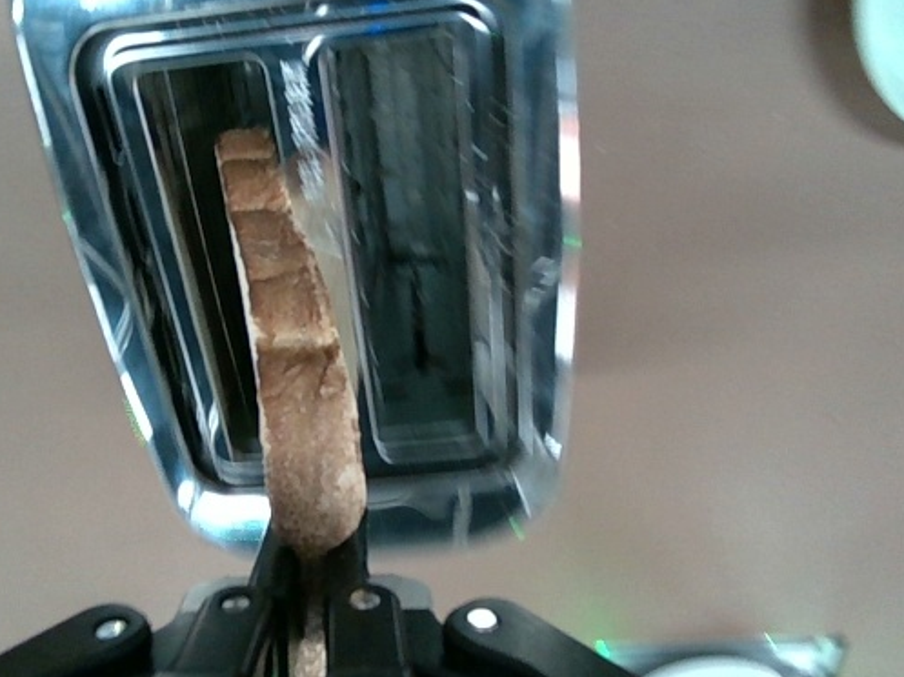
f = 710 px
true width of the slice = 0.7 in
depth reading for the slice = 5.7 in
